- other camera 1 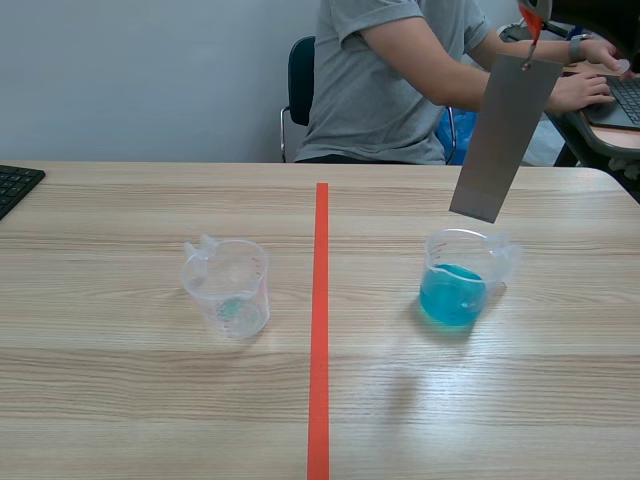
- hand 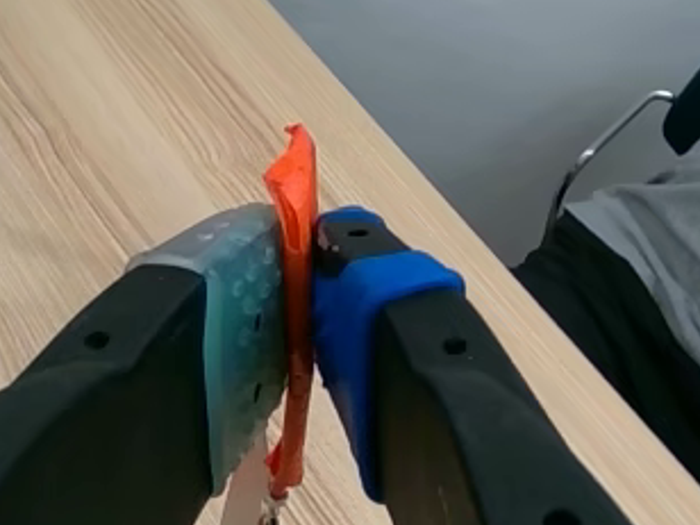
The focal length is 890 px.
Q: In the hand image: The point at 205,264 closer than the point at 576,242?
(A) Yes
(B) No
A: (A)
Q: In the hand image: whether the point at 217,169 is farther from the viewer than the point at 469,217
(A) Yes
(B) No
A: (B)
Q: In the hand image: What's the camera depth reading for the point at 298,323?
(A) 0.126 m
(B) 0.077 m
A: (A)
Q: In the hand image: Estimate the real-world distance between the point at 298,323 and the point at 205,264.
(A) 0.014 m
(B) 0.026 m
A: (B)
